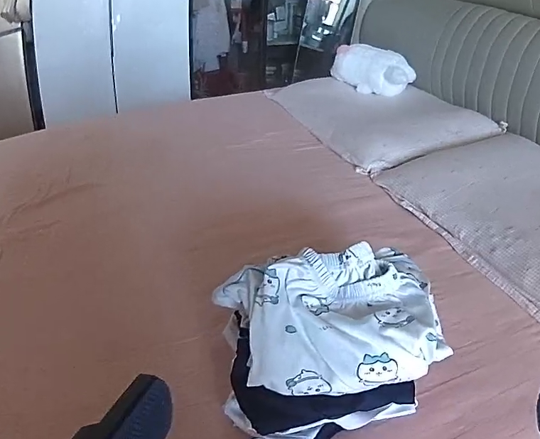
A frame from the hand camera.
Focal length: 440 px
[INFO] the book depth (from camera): book not visible
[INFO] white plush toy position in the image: (373, 70)
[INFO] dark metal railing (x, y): dark metal railing not visible
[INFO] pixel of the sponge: not visible
